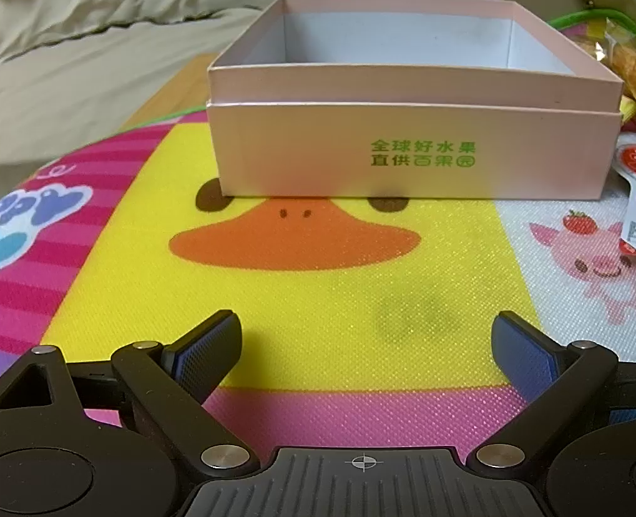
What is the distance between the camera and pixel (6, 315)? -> ~165 mm
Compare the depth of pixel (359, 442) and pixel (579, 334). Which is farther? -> pixel (579, 334)
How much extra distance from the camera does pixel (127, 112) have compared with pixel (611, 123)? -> ~368 mm
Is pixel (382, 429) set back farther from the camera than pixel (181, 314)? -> no
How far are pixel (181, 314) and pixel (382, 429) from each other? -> ~85 mm
